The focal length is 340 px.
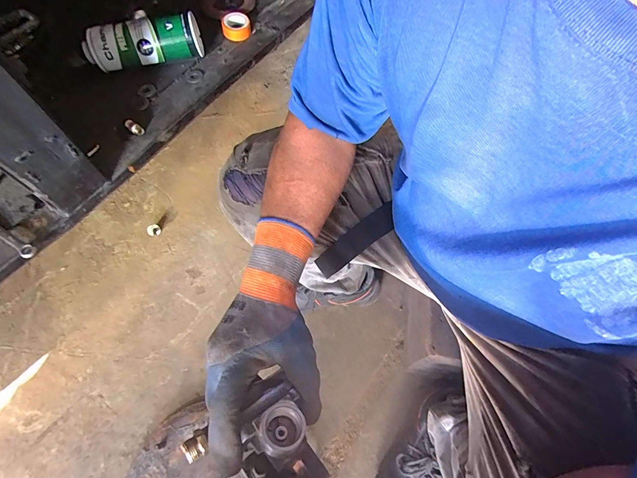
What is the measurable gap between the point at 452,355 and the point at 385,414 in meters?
0.235

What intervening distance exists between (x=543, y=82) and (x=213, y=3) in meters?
0.667

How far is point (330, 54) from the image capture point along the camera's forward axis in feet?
0.903

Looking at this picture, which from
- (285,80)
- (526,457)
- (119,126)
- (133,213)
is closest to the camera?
(526,457)

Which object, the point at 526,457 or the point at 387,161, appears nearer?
the point at 526,457

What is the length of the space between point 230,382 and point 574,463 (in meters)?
0.295

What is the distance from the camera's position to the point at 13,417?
0.669 meters

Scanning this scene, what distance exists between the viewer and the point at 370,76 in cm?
27.5

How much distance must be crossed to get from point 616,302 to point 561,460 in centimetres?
18.8

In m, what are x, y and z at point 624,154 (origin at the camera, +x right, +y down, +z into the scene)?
(0.139, -0.038, 0.154)

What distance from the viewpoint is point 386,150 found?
1.474 ft

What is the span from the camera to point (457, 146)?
24.5 centimetres

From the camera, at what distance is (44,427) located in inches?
26.16

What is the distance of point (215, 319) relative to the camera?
77.3 centimetres

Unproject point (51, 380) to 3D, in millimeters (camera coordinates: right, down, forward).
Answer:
(-552, 292, 702)

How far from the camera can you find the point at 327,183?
351 millimetres

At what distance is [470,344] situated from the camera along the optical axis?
1.373ft

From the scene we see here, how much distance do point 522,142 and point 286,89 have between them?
1.011 meters

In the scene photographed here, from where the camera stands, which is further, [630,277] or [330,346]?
[330,346]

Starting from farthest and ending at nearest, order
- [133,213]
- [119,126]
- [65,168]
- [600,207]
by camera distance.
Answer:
[133,213] > [119,126] > [65,168] > [600,207]

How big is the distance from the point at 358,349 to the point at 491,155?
584 millimetres

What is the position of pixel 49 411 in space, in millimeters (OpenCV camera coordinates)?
(-535, 342, 676)

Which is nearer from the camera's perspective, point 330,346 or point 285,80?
point 330,346
